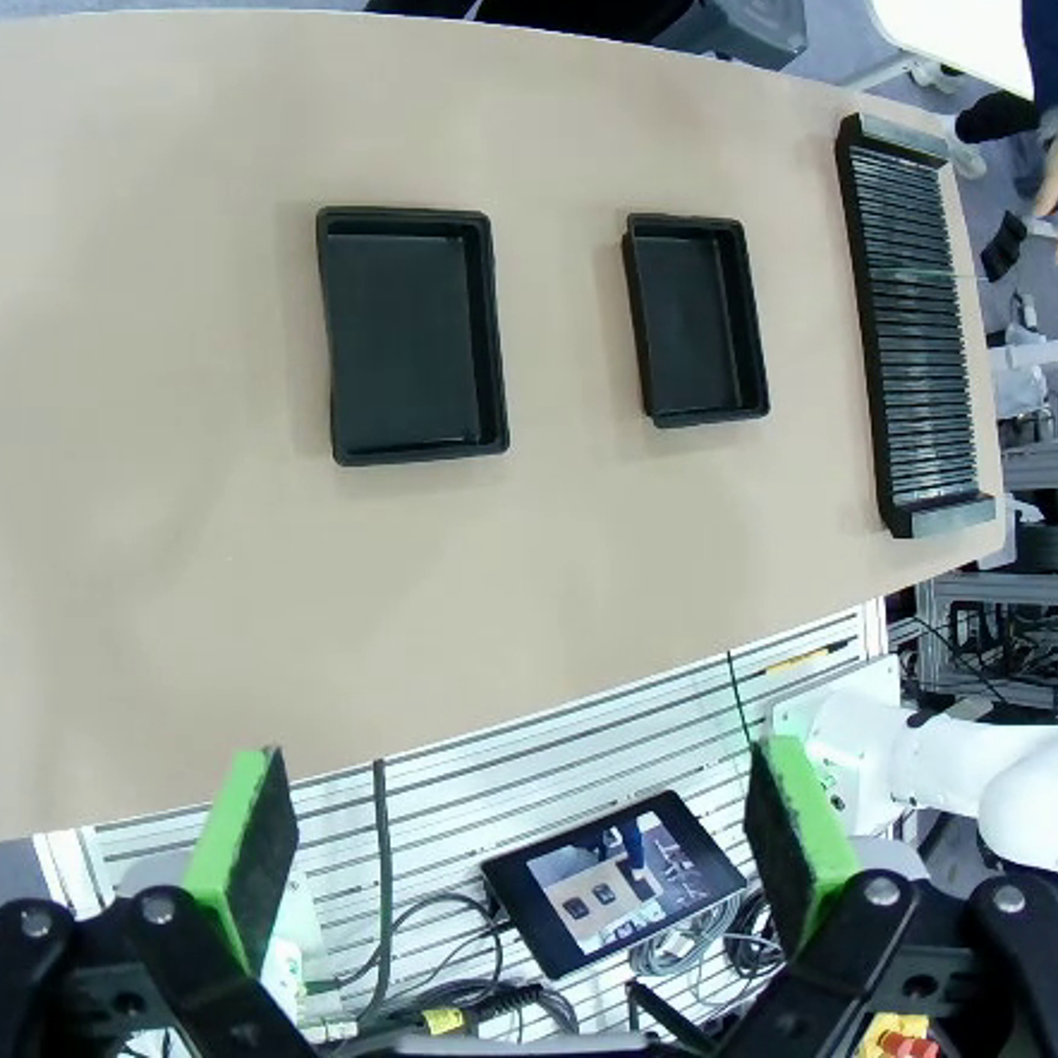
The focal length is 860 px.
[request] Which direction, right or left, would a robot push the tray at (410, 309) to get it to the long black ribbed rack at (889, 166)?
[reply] right
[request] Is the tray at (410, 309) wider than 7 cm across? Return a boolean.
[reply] true
